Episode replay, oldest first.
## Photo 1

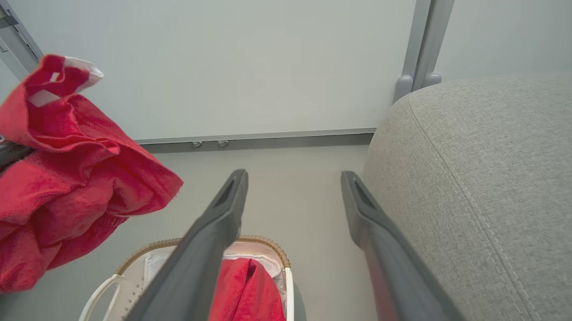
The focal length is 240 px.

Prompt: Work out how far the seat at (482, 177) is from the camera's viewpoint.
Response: about 20.9cm

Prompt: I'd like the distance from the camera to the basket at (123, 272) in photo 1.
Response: about 38.0cm

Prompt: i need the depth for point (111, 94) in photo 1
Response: about 67.0cm

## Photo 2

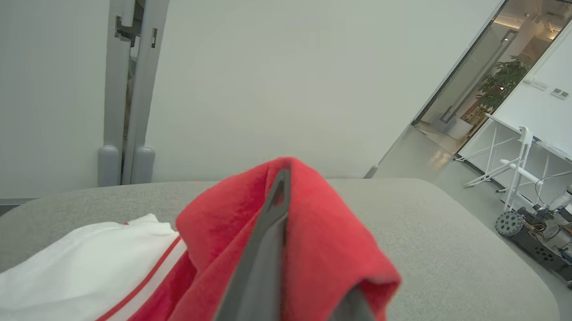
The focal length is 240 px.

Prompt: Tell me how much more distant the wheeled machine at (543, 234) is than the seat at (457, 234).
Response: about 124.8cm

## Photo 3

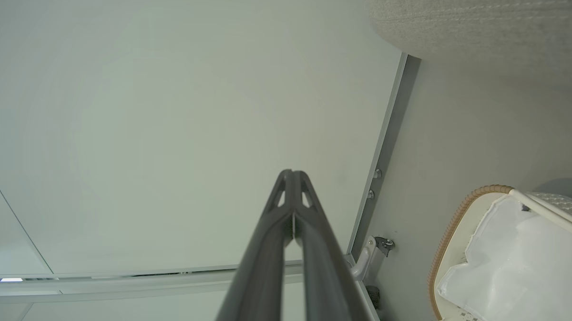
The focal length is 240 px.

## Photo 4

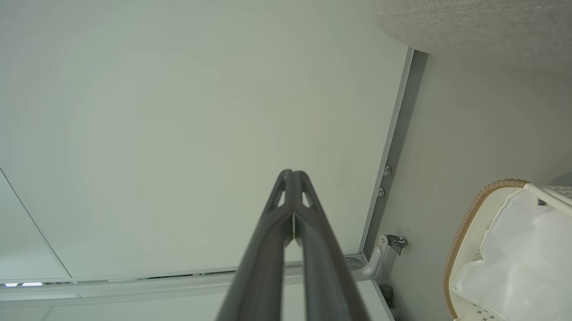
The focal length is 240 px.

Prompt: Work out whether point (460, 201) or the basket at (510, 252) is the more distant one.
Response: point (460, 201)

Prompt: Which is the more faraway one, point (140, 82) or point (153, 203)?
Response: point (153, 203)

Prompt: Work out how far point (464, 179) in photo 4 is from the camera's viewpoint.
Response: about 54.7cm

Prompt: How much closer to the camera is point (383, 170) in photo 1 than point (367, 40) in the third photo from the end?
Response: 30.5cm

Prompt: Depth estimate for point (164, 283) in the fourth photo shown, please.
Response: about 79.5cm

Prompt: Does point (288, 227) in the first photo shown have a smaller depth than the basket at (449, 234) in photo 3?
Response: no

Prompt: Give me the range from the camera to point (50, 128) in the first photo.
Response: about 15.7cm

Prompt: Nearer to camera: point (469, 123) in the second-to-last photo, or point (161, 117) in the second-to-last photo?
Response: point (469, 123) in the second-to-last photo

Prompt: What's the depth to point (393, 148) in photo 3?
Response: about 79.1cm

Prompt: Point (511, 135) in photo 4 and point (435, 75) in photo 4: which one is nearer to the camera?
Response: point (511, 135) in photo 4

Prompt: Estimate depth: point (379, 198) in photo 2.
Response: about 55.3cm

